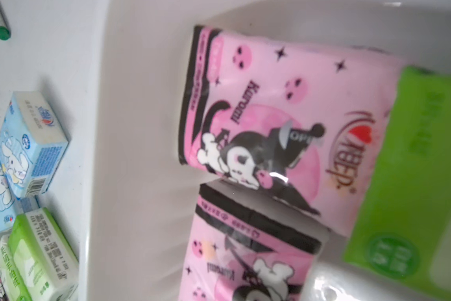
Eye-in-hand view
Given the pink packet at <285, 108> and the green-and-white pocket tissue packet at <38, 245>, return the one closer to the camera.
pink packet
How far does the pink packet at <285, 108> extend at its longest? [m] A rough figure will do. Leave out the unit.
0.07
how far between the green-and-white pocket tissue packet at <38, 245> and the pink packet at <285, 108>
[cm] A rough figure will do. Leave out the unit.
24
